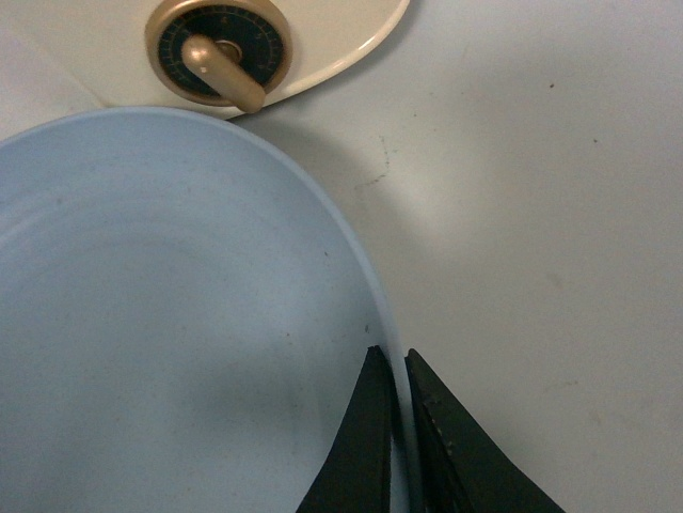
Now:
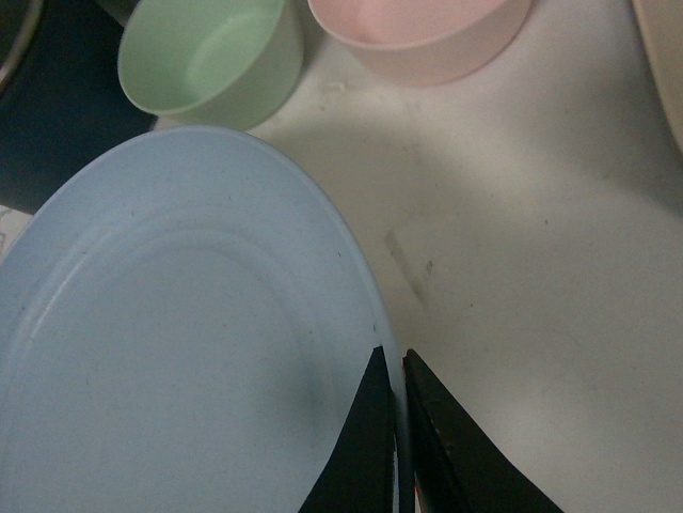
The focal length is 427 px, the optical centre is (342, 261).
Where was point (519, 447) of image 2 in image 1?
out of view
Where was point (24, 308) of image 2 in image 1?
out of view
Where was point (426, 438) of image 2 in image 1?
on the gripper
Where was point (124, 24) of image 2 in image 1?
out of view
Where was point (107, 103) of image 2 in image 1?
out of view
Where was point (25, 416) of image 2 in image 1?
out of view
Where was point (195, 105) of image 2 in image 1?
out of view
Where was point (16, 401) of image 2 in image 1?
out of view
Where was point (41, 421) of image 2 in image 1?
out of view
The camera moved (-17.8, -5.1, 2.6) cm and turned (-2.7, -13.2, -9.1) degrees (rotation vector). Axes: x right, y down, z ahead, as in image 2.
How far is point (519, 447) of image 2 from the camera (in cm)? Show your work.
Match in image 1: out of view, so can't triangulate
Depth ≈ 16.4 cm
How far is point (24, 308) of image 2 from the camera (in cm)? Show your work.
Match in image 1: out of view, so can't triangulate
Depth ≈ 18.8 cm
